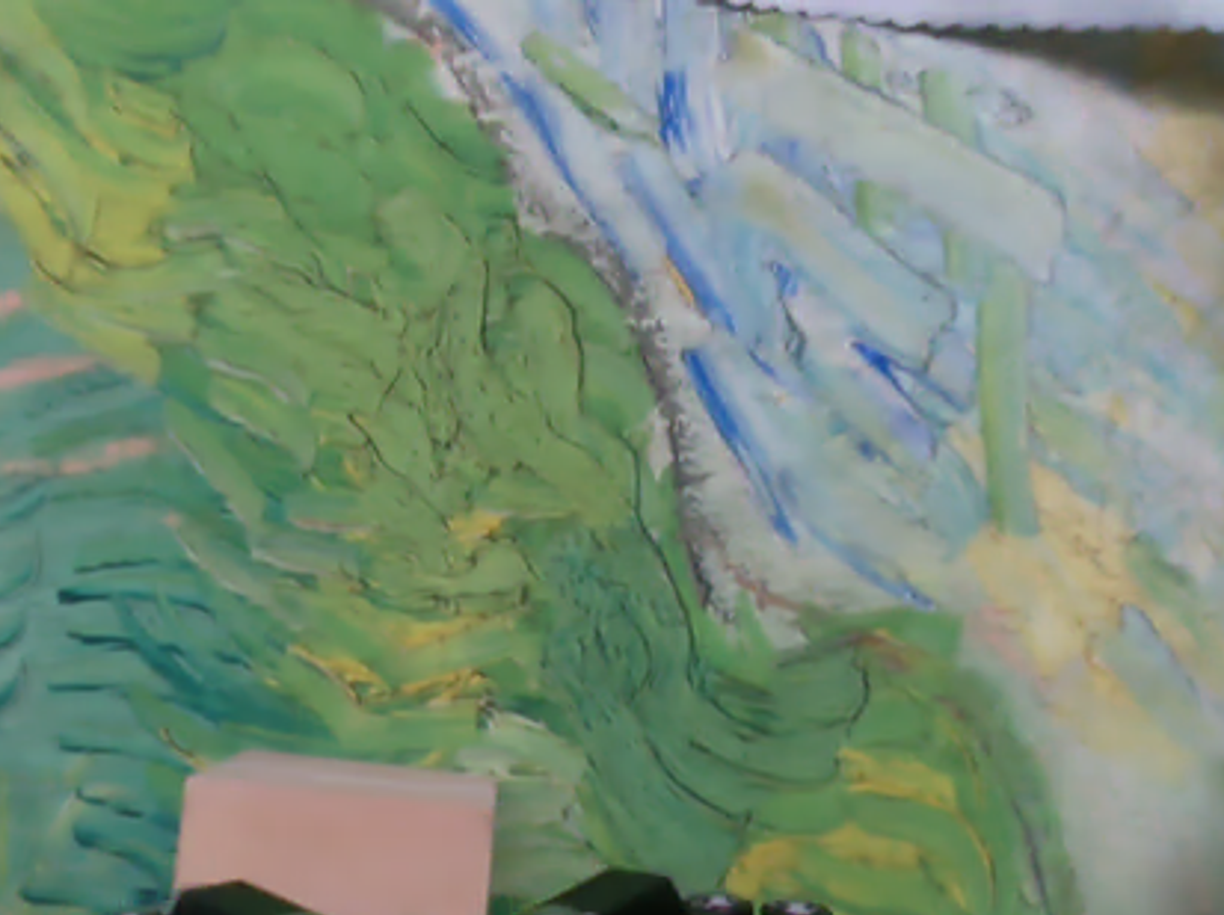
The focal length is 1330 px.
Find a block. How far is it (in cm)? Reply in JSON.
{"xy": [360, 839], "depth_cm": 25.9}
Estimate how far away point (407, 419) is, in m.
0.320
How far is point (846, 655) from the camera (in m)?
0.312
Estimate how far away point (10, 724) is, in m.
0.320
